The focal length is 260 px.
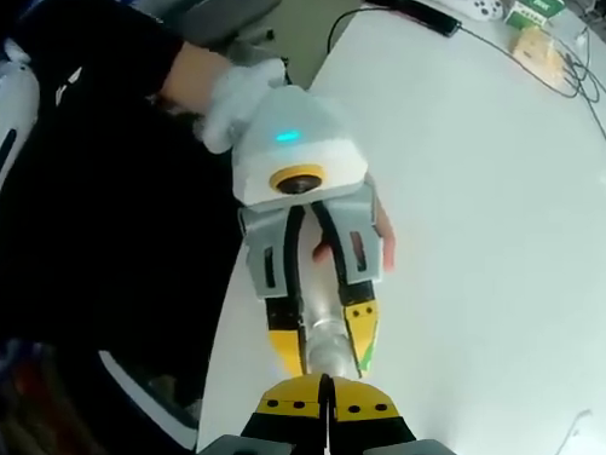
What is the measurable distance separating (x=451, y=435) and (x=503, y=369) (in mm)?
95

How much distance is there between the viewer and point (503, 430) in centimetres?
16.3

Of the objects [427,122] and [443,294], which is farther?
[427,122]

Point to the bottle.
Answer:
(328, 340)

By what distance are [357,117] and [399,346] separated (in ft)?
0.768

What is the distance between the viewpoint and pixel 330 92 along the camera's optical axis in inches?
10.27

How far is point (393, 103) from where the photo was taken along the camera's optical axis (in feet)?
0.826

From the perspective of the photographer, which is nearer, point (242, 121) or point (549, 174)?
point (242, 121)

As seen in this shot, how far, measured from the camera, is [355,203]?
0.538 ft

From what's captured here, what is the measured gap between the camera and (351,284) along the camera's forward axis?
15.6cm

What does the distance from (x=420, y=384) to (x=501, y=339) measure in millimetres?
103

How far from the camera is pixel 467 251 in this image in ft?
0.706

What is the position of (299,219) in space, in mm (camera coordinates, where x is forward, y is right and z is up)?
(176, -3, 5)

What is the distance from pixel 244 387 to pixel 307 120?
0.777ft

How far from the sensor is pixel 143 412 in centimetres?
26.3

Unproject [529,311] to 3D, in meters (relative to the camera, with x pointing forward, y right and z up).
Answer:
(0.193, 0.251, -0.088)

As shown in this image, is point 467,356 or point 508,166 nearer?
point 467,356

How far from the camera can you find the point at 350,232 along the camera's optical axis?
16.2 centimetres
